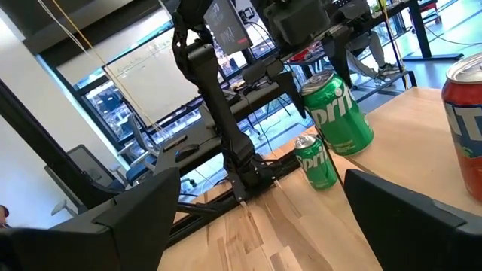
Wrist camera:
With respect to the fingers, the red can is located on the right.
The red can has a depth from the camera of 17.3 centimetres.
The vertical component of the red can's offset from the gripper axis, in the wrist image, is 2.7 centimetres up.
